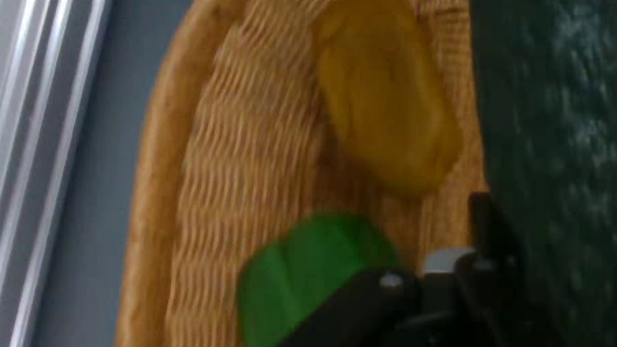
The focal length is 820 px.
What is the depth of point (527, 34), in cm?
13.8
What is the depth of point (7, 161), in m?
0.433
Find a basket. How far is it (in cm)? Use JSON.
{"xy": [193, 172], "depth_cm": 35.5}
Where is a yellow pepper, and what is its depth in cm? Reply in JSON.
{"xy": [386, 105], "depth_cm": 32.6}
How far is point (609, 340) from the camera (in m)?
0.146
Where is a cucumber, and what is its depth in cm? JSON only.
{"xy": [549, 64], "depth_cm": 13.7}
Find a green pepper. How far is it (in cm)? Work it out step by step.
Pixel: (309, 283)
Opposite edges: (239, 320), (374, 226)
Span in pixels = √((374 − 239)² + (320 − 226)²) = 165 px
Actual span ≈ 6.5 cm
Distance = focal length × actual span / span in pixels = 820 × 6.5 / 165 = 32.3 cm
